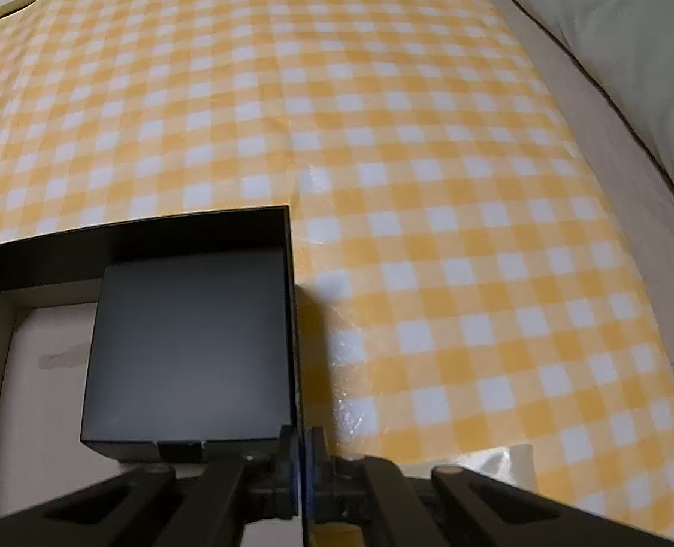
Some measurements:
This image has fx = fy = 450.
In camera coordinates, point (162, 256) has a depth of 212 millimetres.
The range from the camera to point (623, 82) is 339 millimetres.
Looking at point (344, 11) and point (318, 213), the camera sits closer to point (318, 213).
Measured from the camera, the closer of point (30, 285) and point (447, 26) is point (30, 285).
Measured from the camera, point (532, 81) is 368 millimetres away.
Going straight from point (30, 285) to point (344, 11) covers 375 millimetres.
